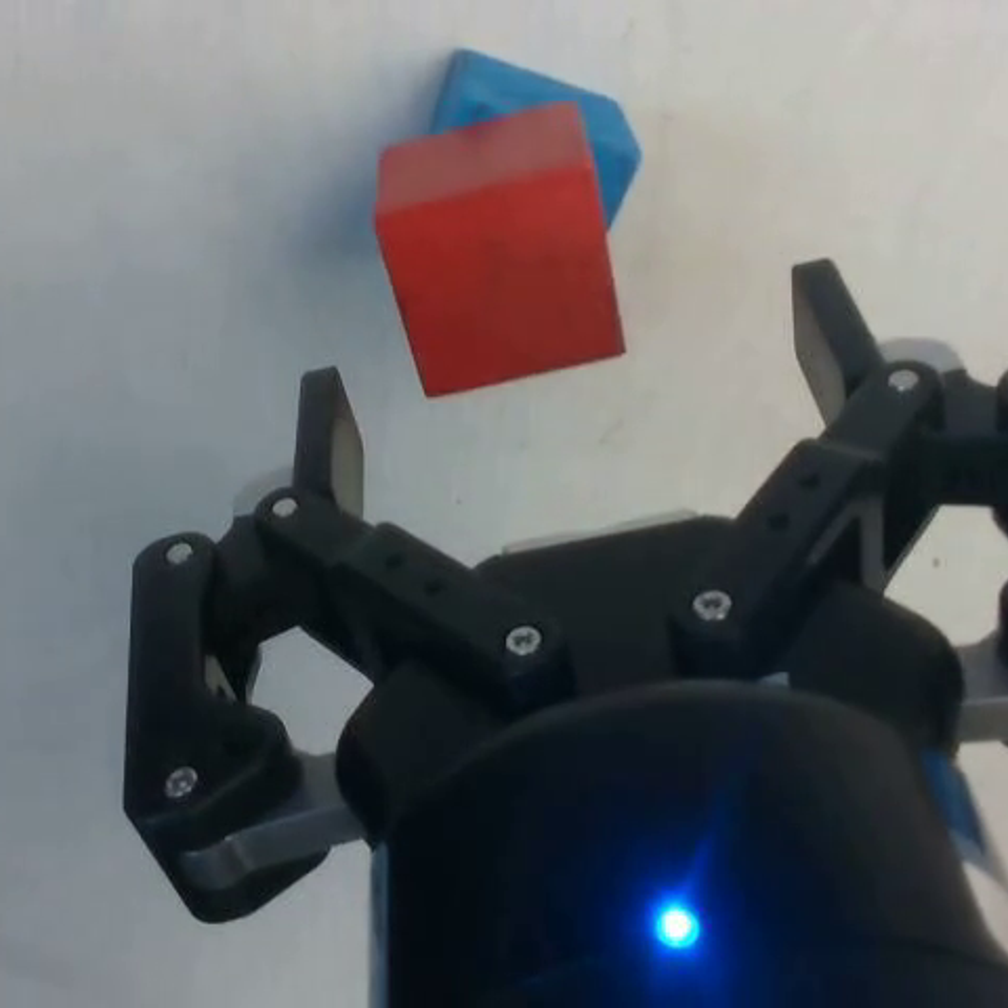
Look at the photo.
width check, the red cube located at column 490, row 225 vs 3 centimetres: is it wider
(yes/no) Yes
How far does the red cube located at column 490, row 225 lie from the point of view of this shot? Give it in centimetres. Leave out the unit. 28.1
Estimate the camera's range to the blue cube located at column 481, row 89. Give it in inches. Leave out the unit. 12.8
